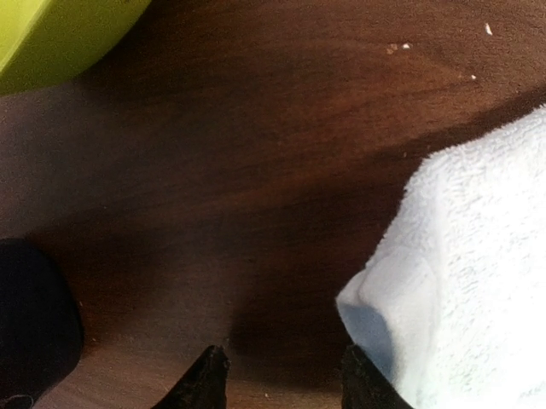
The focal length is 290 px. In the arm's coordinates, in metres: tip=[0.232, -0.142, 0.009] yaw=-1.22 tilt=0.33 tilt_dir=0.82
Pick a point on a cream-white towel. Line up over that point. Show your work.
Cream-white towel: pixel (444, 308)
Spot straight below the gripper: (285, 353)
Error right in the image ~ 0.055 m
Error up in the image ~ 0.022 m
Image right, in the arm's axes = (cos(yaw), sin(yaw)) = (cos(-1.22), sin(-1.22)) = (0.344, -0.939)
Image up, in the arm's axes = (-sin(yaw), cos(yaw)) = (0.939, 0.344)
Move = error right * image right + error up * image up = 0.055 * (0.344, -0.939) + 0.022 * (0.939, 0.344) = (0.040, -0.044) m
Target = tip + move = (0.232, -0.142) + (0.040, -0.044) = (0.272, -0.186) m
Distance to move = sqrt(0.040**2 + (-0.044)**2) = 0.059 m
Already lined up (within 0.02 m)? 0.059 >= 0.02, so no
